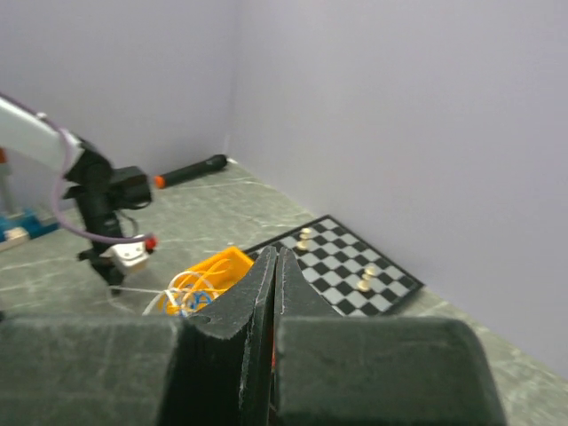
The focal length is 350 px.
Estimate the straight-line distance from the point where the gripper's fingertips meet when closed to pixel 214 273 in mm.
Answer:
576

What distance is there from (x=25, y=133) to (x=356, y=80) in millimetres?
637

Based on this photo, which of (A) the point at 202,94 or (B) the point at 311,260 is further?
(A) the point at 202,94

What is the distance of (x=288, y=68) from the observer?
3.010ft

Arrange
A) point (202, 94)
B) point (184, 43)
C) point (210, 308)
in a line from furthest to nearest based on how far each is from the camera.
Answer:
point (202, 94) → point (184, 43) → point (210, 308)

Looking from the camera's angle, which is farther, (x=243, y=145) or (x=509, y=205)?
(x=243, y=145)

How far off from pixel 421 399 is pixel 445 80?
75.0cm

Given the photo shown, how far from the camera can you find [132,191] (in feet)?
2.04

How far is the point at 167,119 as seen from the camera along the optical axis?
979 millimetres

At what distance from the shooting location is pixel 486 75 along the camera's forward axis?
620 mm

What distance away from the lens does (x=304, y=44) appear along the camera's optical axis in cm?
86.1

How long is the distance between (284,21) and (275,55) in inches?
3.41

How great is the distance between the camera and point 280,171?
1058 mm

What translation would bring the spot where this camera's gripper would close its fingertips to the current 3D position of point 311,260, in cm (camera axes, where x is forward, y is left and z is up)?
(66.5, -5.5, -9.7)

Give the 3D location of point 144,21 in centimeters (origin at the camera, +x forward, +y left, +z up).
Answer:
(80.7, 34.2, 44.2)

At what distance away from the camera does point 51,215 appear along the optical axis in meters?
0.77

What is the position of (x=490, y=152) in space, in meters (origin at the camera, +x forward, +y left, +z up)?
(0.653, -0.377, 0.111)

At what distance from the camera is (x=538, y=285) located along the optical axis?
0.67 meters

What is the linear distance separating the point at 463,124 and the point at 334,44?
348mm

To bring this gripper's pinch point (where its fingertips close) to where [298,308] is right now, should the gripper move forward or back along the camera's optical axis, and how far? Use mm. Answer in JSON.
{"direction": "back", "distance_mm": 67}

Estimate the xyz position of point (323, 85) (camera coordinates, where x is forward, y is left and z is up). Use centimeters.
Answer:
(86.0, -8.1, 31.0)

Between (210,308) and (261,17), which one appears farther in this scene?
(261,17)

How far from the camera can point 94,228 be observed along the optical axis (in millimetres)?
584

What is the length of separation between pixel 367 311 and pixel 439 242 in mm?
230

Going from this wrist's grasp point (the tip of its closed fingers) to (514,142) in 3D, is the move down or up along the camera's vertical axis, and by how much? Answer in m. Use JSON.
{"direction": "up", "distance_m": 0.142}

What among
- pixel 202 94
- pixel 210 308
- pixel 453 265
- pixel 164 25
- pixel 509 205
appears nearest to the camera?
pixel 210 308

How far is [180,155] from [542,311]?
99.5 centimetres
